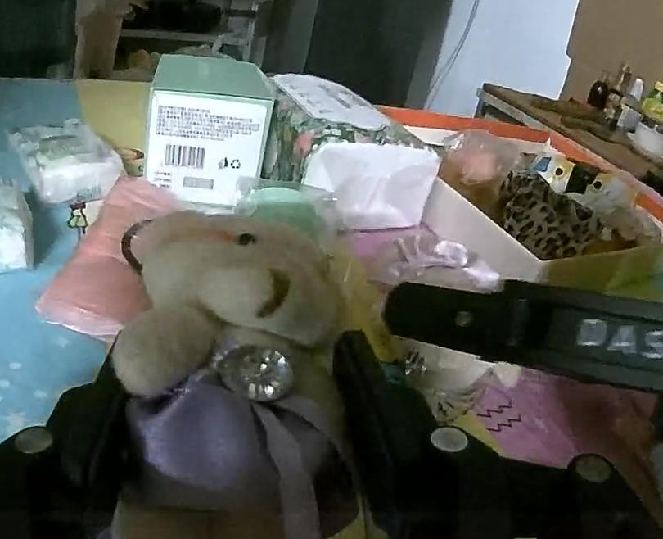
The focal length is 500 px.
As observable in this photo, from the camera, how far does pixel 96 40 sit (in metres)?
1.201

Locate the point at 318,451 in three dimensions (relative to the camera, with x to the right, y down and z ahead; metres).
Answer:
(-0.001, 0.035, 0.093)

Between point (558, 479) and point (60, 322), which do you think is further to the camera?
point (60, 322)

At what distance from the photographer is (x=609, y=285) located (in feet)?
1.021

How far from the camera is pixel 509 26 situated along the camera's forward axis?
73.62 inches

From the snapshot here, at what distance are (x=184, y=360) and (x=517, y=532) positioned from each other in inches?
2.78

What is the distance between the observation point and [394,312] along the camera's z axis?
174 millimetres

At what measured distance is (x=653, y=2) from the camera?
1.274 metres

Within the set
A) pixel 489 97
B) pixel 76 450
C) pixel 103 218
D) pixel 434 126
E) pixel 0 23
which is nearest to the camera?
pixel 76 450

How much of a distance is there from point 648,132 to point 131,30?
179.7cm

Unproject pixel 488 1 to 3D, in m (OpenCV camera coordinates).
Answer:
(0.746, -1.150, 1.936)

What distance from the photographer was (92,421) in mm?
80

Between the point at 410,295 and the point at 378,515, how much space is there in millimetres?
97

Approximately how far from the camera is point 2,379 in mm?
143

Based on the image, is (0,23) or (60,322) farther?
(0,23)

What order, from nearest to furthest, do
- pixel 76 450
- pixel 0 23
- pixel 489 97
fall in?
1. pixel 76 450
2. pixel 0 23
3. pixel 489 97

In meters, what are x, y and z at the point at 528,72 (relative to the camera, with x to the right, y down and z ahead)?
(0.836, -0.768, 1.840)

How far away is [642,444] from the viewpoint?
198 millimetres

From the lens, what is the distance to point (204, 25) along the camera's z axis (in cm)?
186.9

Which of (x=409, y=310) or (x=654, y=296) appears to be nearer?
(x=409, y=310)

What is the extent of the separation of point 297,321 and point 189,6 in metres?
2.069

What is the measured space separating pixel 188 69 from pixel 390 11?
2.006m

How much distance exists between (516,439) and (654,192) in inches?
23.01
